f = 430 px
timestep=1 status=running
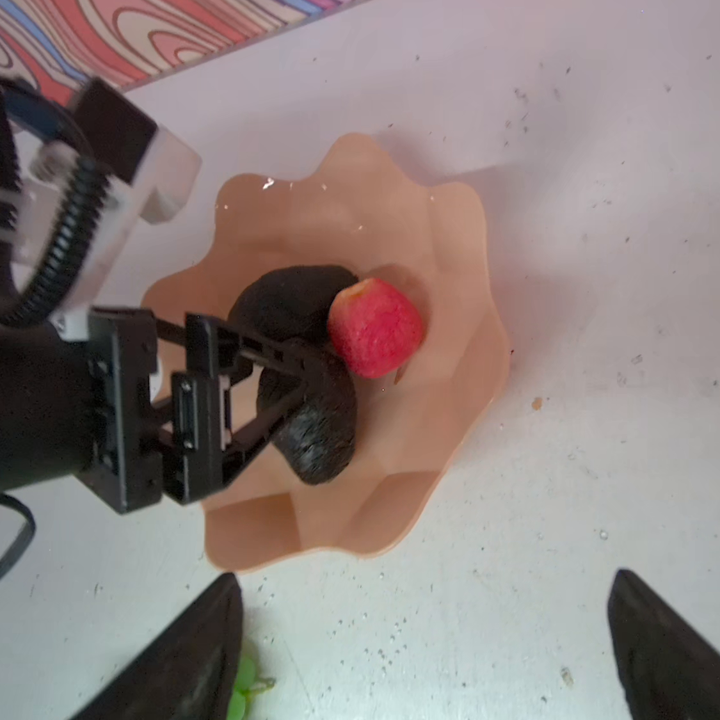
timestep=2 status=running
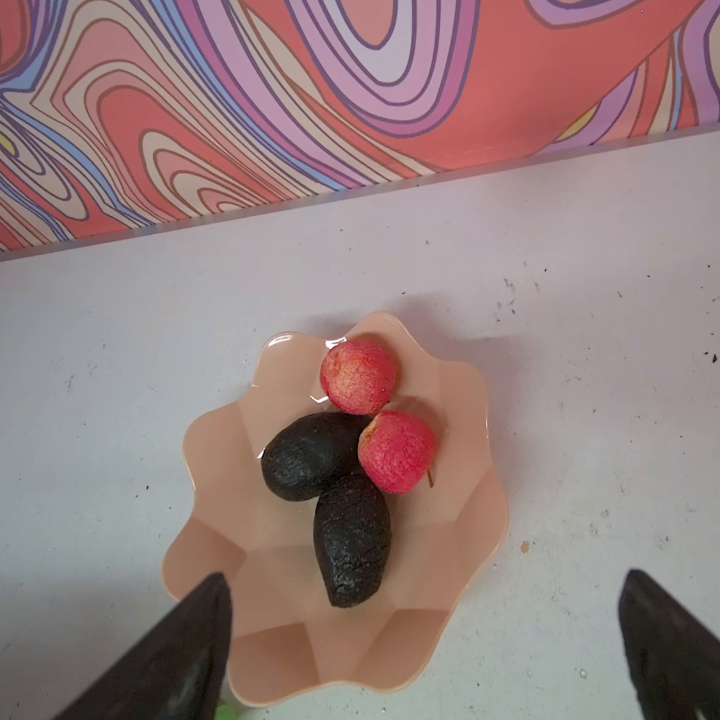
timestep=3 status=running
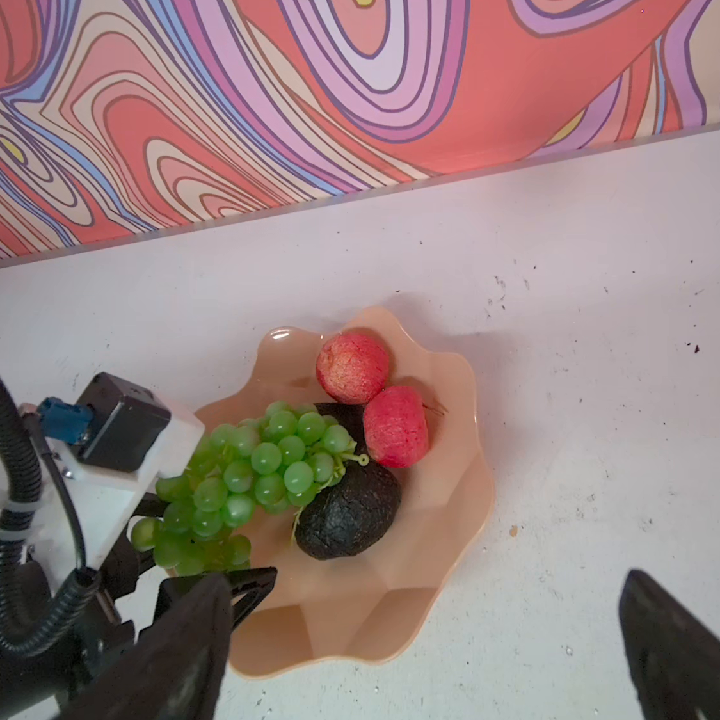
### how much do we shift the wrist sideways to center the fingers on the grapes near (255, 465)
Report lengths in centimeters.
Left: 10.4cm.

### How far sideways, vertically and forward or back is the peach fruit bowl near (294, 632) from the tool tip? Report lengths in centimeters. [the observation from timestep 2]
Left: 8.4cm, down: 20.7cm, forward: 12.0cm.

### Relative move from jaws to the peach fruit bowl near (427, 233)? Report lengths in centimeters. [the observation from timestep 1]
Right: 0.7cm, up: 2.3cm, forward: 22.0cm.

